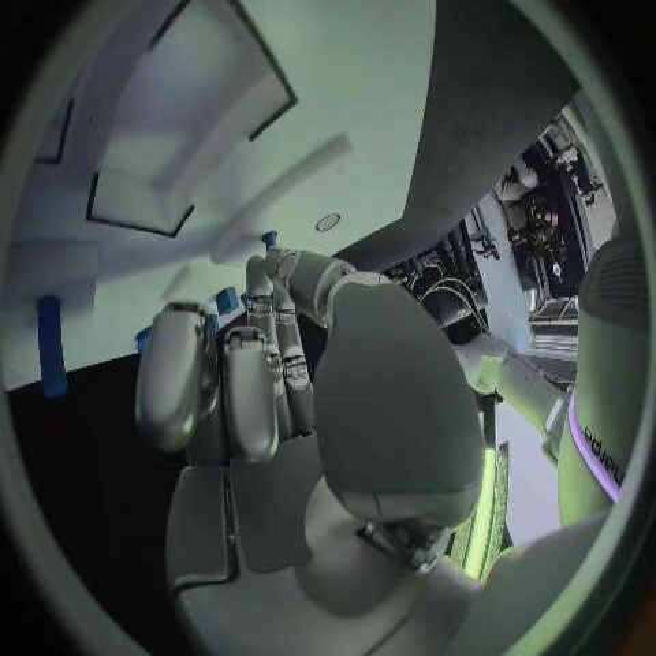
- Compute the depth of the surface at (310, 226) in camera coordinates.
[a] 9.3 cm
[b] 14.3 cm
- [b] 14.3 cm
- What's the distance from my viewpoint to the surface at (368, 194)?
[a] 26.3 cm
[b] 14.0 cm
- [b] 14.0 cm
- Does the surface at (313, 193) or the surface at (403, 186) sit farther from the camera?
[a] the surface at (403, 186)
[b] the surface at (313, 193)
- [a] the surface at (403, 186)
- What is the Euclidean distance between the surface at (403, 186) and the surface at (223, 242)?
[a] 16.2 cm
[b] 10.4 cm
[c] 39.3 cm
[d] 25.2 cm
- [a] 16.2 cm
- distance from camera to the surface at (223, 242)?
[a] 18.8 cm
[b] 6.6 cm
[c] 11.2 cm
[d] 31.7 cm
- [c] 11.2 cm
